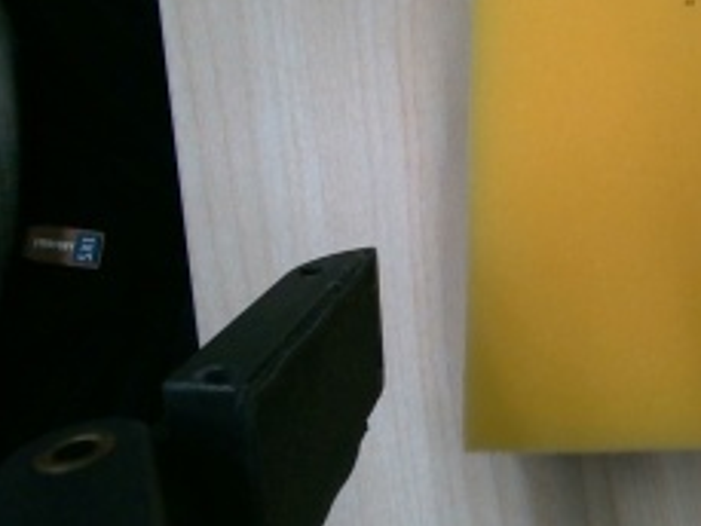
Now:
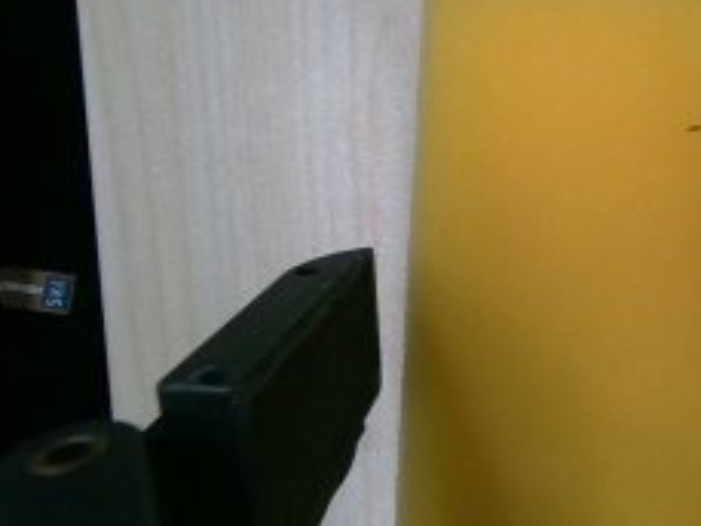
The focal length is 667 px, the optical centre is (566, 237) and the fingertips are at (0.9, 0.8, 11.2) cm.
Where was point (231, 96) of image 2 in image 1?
[294, 44]
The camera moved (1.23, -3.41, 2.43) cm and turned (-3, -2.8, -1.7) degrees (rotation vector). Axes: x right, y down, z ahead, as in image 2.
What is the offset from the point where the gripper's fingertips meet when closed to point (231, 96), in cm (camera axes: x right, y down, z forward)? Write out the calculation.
Same point in image 1: (294, 44)
Lens distortion: small
With the camera's turn undone = (294, 44) rotated by (3, 2.8, 1.7) degrees = (333, 2)
Disparity in x = 333 − 231 = 102 px
Pixels from centre = 333 − 566 = -233 px
Depth = (focal length × move right − pixels from centre × move ahead) ÷ disparity = (667 × 1.23 − (-233) × 2.43) ÷ 102 = (820.41 − (-566.19)) ÷ 102 = 1386.6 ÷ 102 = 13.6 cm
Right of the camera = (x − centre x) × depth ÷ focal length = (231 − 566) × 13.6 ÷ 667 = -6.8 cm
Down from the camera = (y − centre y) × depth ÷ focal length = (96 − 237) × 13.6 ÷ 667 = -2.9 cm
From the fingertips = (right, down, depth) − fingertips = (-6.8, -2.9, 13.6) − (0.9, 0.8, 11.2) = (-7.7, -3.7, 2.4) cm
Between the fingers? no
